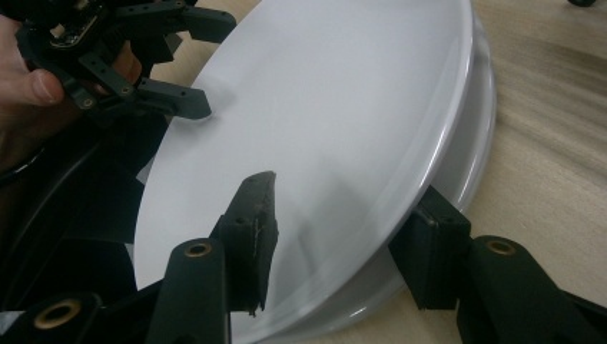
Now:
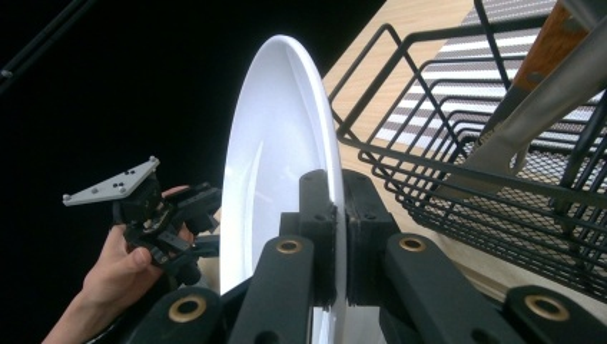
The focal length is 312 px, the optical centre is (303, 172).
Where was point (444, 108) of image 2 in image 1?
out of view
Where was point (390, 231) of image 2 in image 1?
on the gripper
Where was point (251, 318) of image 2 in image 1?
on the gripper
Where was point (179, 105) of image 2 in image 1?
out of view
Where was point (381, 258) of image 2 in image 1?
on the gripper
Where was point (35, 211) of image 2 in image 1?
out of view
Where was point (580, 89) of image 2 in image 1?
moved
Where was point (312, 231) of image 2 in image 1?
on the gripper
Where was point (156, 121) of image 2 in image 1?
out of view
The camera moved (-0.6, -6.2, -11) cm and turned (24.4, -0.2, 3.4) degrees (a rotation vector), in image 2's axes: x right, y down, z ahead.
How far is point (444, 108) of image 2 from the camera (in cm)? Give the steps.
Same point in image 1: out of view, so can't triangulate
Depth ≈ 32.1 cm
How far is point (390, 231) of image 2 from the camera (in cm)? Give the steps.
Same point in image 1: it moves with the camera, so can't triangulate
Depth ≈ 7.5 cm
